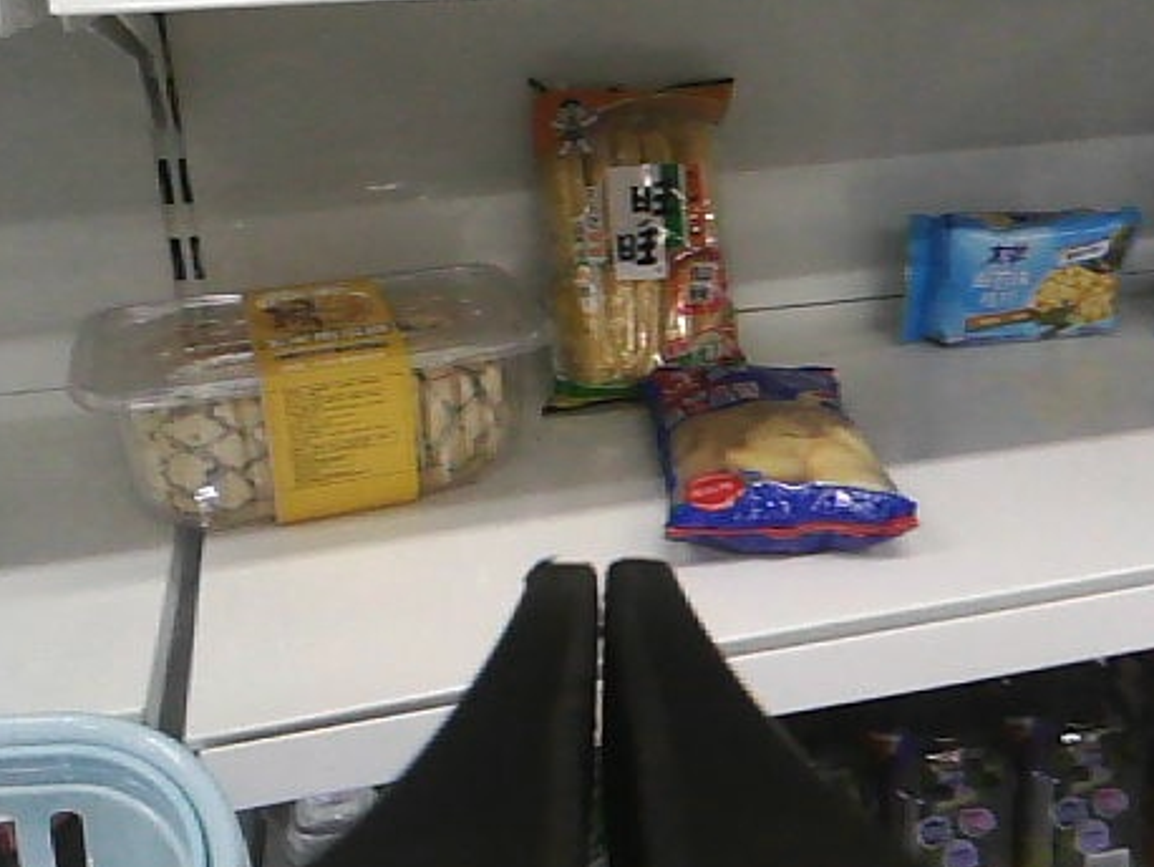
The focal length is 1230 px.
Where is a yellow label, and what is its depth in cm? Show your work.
Position in the image: (331, 349)
Edges: (263, 408), (415, 385)
Size in the image = √((415 − 263)² + (408 − 385)²) = 154 px
Actual size ≈ 7.3 cm
Distance = focal length × actual size ÷ size in the image = 1230 × 7.3 ÷ 154 = 58.3 cm
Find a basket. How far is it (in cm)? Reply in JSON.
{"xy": [11, 848], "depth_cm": 32.5}
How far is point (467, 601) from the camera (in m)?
0.56
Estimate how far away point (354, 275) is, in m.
0.81
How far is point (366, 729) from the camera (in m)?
0.49
